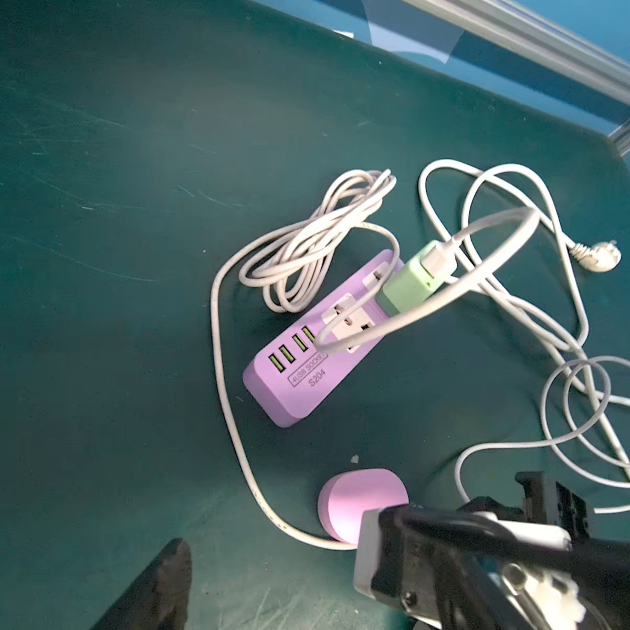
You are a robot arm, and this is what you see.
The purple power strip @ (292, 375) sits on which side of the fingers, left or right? left
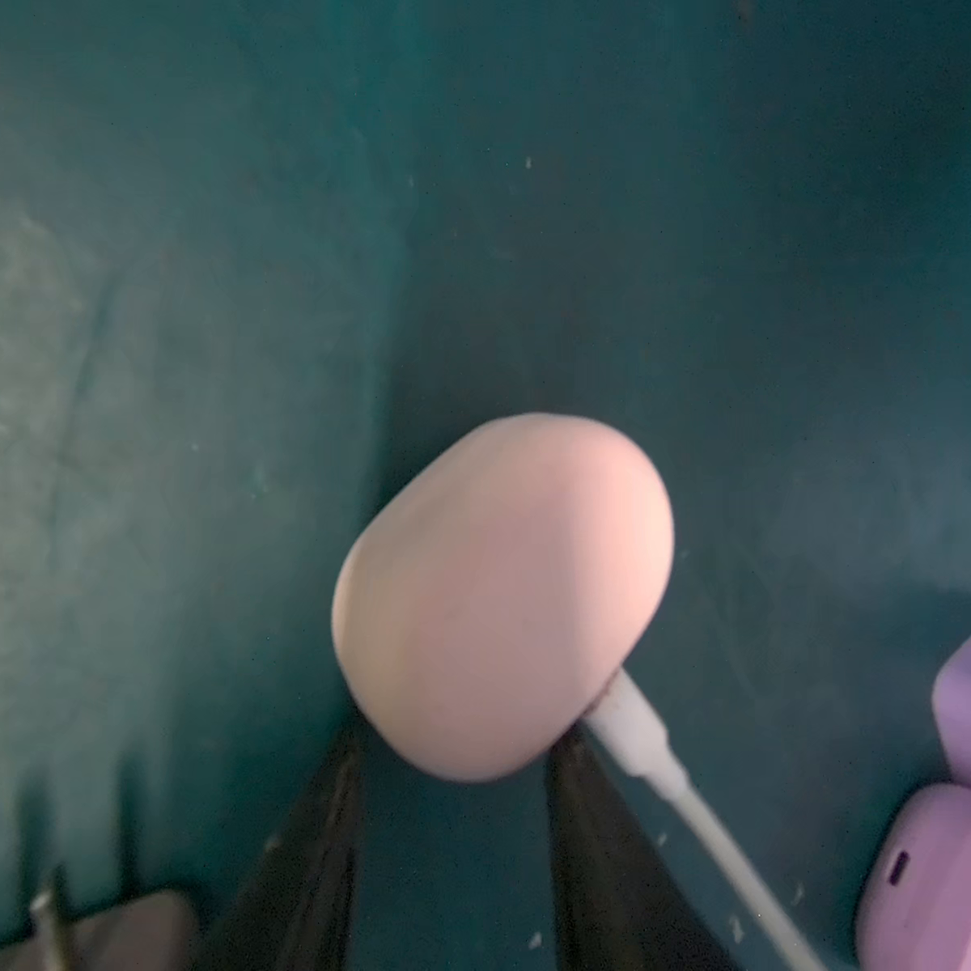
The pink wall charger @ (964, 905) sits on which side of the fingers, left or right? right
